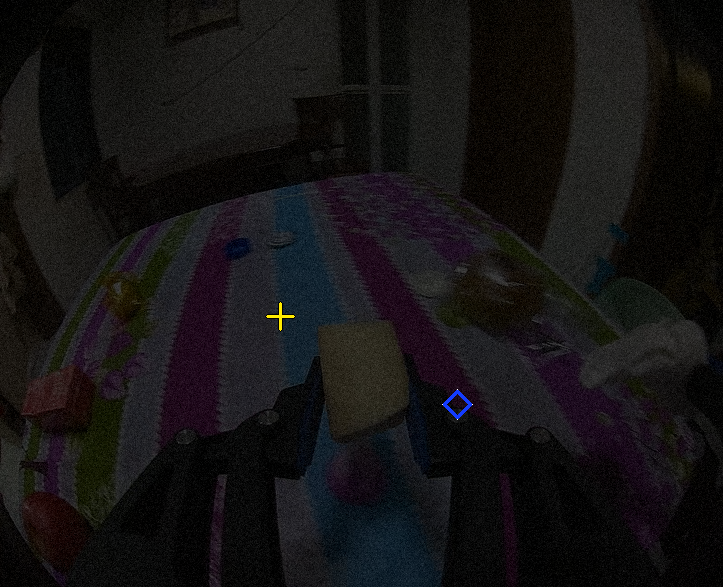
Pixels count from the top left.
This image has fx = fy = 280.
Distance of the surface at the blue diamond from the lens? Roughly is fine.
7 inches
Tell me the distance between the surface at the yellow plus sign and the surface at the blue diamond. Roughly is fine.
7 inches
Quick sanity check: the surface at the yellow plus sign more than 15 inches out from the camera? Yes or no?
no
